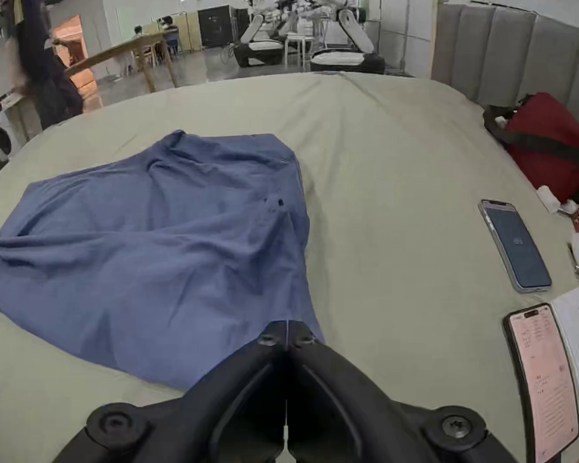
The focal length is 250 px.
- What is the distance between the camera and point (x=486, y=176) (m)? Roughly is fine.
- 0.32 meters
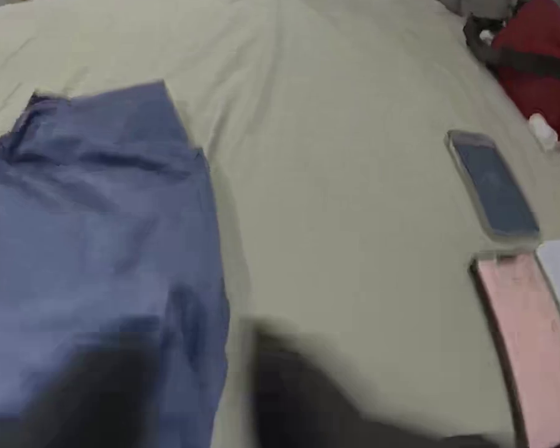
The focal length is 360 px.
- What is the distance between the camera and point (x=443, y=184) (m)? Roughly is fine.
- 0.34 meters
